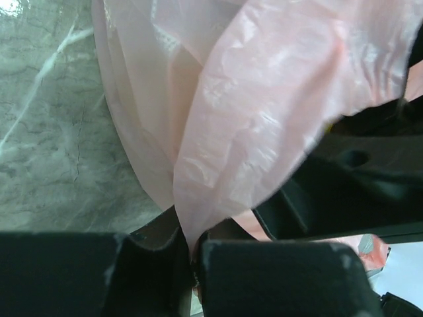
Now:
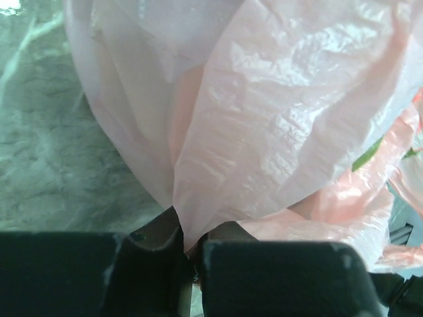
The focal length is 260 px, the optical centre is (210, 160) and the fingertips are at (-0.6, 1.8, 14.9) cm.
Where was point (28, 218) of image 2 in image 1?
[42, 204]
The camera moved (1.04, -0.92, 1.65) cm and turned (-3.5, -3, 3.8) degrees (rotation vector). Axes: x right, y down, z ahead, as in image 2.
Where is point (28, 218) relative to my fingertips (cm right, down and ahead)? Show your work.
Same point in image 1: (42, 204)
Lens distortion: small
Without the rotation = (42, 204) rotated by (3.5, 3, -3.8) degrees = (65, 197)
Disparity in x = 65 - 28 = 37 px
Pixels from centre = 65 - 210 = -145 px
Depth = (focal length * move right - pixels from centre * move ahead) / disparity = (260 * 1.04 - (-145) * 1.65) / 37 = (270.4 - (-239.25)) / 37 = 509.65 / 37 = 13.8 cm
Right of the camera = (x - centre x) * depth / focal length = (28 - 210) * 13.8 / 260 = -9.7 cm
Down from the camera = (y - centre y) * depth / focal length = (218 - 160) * 13.8 / 260 = 3.1 cm
Offset = (right, down, depth) - fingertips = (-9.7, 3.1, 13.8) - (-0.6, 1.8, 14.9) = (-9.1, 1.3, -1.1) cm
Between the fingers? no
